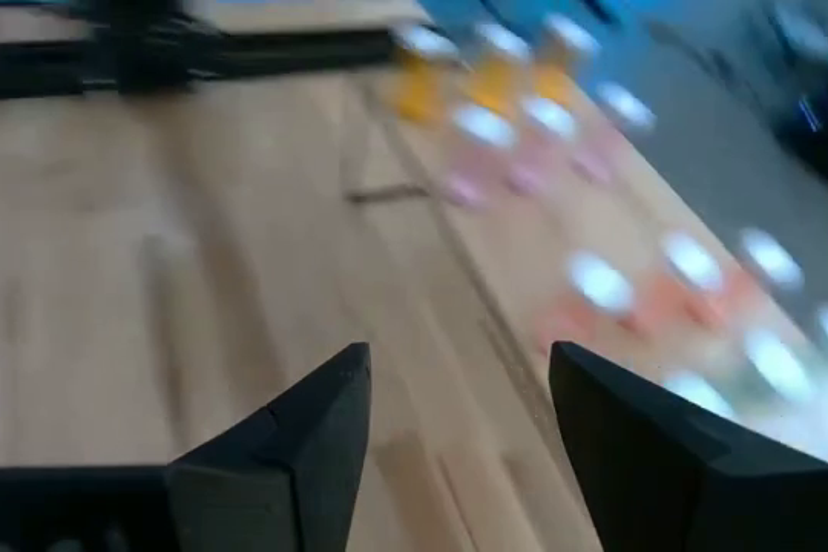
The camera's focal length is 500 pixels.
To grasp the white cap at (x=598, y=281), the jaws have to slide right.
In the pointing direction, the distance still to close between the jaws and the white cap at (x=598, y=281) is 20.3 centimeters.
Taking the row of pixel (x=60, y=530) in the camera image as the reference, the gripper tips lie above it.
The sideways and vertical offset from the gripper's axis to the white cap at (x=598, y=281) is 10.3 centimeters right and 6.1 centimeters down.
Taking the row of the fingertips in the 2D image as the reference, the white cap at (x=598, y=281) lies above it.
